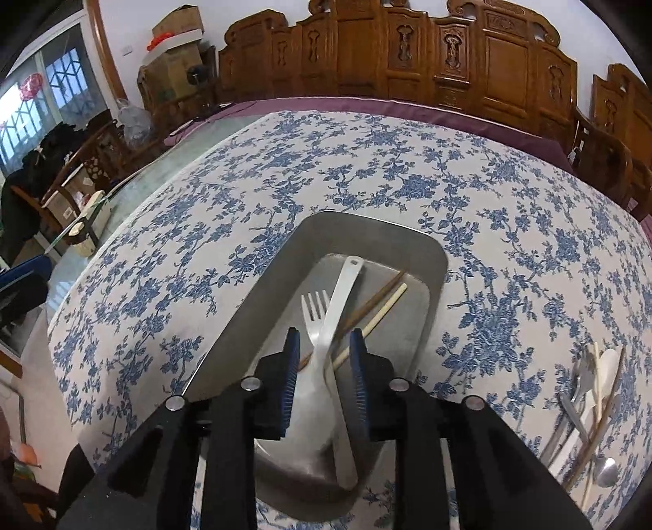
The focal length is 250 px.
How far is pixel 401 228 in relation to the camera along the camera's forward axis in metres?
0.189

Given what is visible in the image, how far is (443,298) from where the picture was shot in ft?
0.676

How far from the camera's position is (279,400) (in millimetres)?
74

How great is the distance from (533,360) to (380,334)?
14.6 centimetres

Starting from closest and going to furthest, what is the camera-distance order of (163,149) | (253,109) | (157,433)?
(157,433), (253,109), (163,149)

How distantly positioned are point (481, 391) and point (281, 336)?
17.1 cm

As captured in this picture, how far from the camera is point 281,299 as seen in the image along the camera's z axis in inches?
8.37

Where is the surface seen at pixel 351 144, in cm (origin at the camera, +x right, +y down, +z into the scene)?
(4.9, -23.2, 40.3)

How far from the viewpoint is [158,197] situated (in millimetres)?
413

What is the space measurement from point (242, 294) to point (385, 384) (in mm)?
192

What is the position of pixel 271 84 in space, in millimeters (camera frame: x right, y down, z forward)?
(-321, -1147, 1167)

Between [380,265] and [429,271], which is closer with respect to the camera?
[429,271]

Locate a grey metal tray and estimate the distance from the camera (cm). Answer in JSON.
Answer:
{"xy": [408, 249], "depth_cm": 20.0}

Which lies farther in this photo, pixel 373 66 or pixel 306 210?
pixel 373 66

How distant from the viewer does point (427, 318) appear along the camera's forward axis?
0.644ft

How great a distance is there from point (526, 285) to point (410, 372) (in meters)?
0.156

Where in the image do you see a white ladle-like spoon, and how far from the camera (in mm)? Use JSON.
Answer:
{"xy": [340, 298], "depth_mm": 204}

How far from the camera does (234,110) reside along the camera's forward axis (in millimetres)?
1172

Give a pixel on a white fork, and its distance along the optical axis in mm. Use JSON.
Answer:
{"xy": [316, 310], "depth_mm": 208}

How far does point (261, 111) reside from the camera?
1034mm
